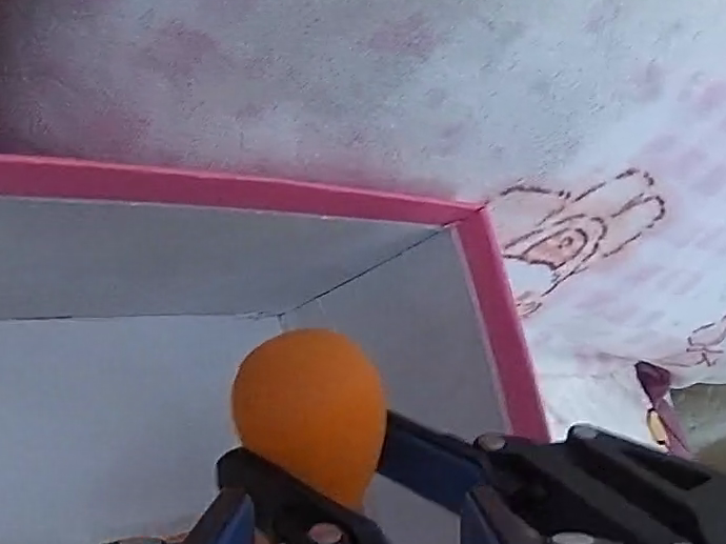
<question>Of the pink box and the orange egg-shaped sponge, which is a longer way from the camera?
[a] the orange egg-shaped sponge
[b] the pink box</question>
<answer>[b]</answer>
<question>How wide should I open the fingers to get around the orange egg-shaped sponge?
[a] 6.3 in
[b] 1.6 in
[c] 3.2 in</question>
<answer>[b]</answer>
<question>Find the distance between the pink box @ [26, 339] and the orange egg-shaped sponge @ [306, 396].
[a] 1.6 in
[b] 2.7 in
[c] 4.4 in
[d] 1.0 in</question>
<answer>[c]</answer>
